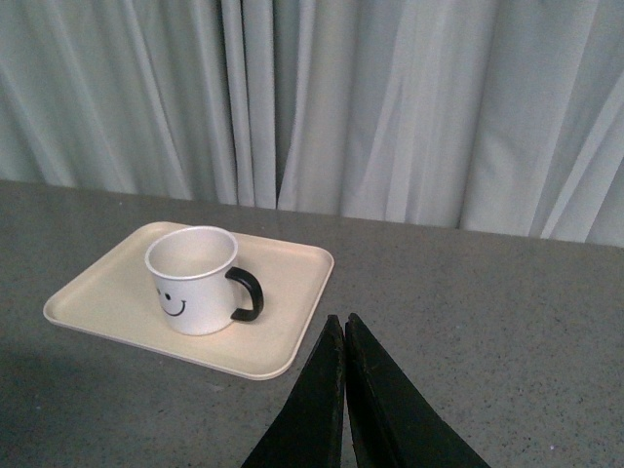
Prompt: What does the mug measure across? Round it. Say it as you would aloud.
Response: eight centimetres

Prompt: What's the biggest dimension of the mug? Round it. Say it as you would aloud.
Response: twelve centimetres

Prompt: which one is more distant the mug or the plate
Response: the plate

